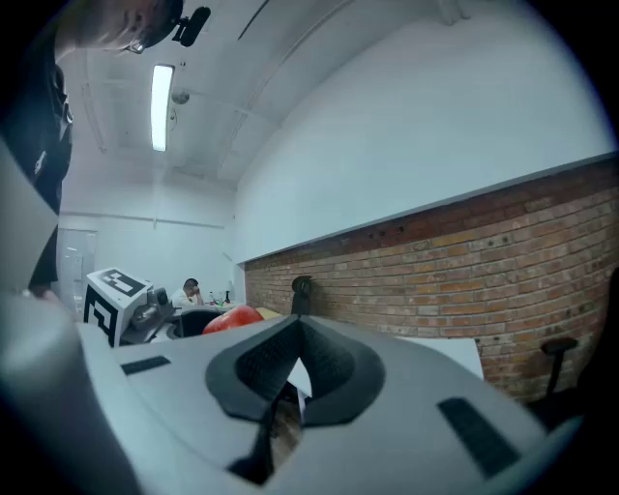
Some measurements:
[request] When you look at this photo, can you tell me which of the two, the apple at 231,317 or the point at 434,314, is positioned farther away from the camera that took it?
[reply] The point at 434,314.
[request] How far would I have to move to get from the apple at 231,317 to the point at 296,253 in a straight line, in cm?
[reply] 123.8 cm.
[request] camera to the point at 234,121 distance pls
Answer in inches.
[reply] 54.0 in.
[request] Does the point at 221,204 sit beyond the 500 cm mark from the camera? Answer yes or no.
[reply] No.
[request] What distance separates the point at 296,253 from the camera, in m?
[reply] 1.369 m.
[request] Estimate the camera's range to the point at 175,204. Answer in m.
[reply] 1.729 m.
